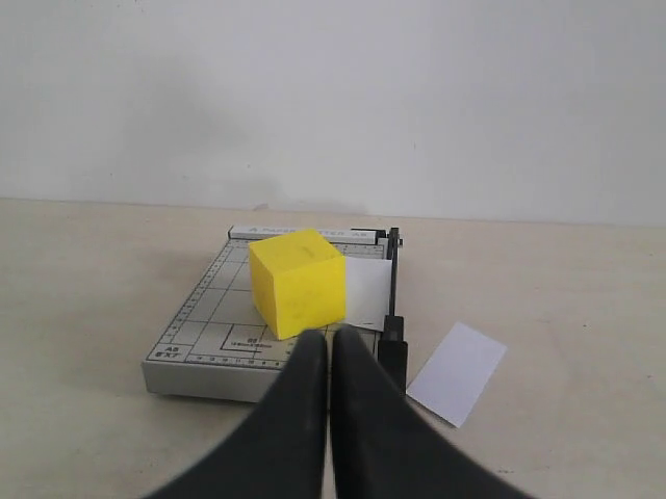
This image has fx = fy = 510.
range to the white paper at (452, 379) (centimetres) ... 41.7
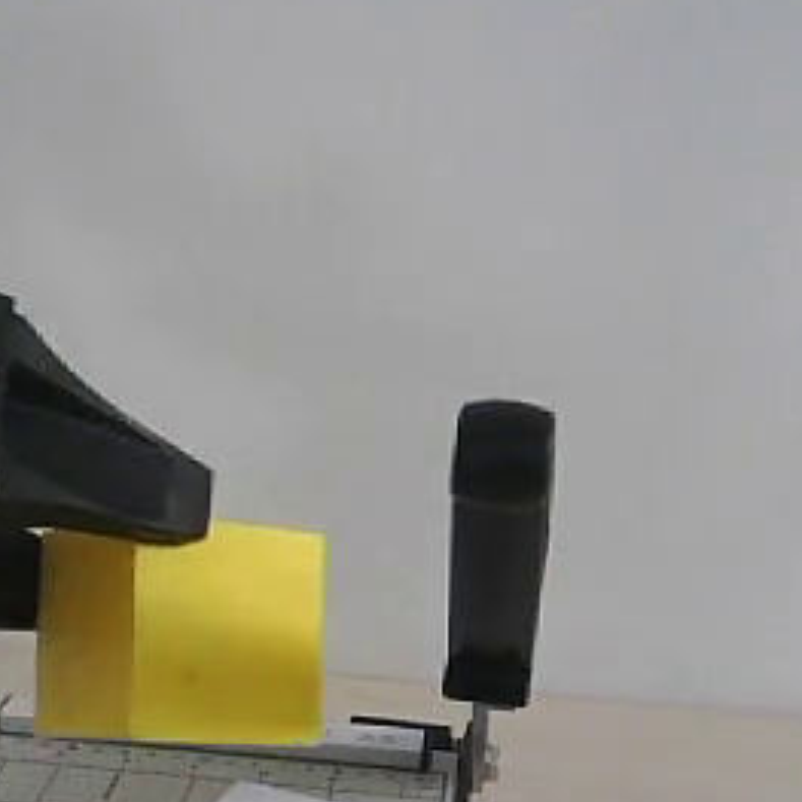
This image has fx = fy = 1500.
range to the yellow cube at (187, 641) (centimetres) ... 35.7
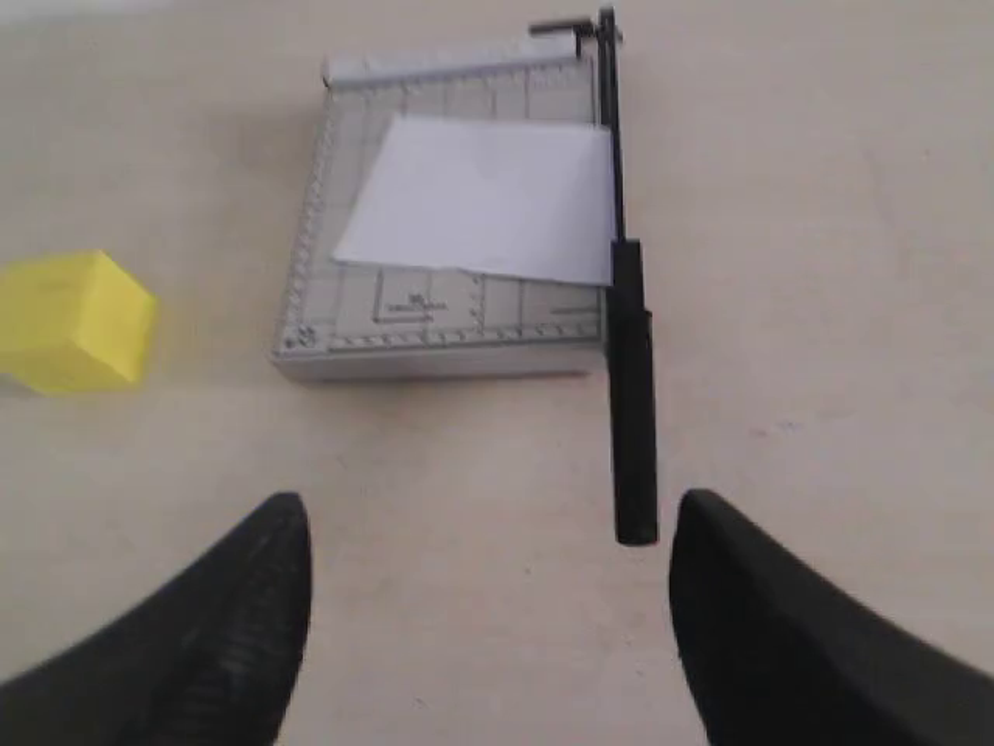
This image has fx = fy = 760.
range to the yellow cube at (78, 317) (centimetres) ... 41.3
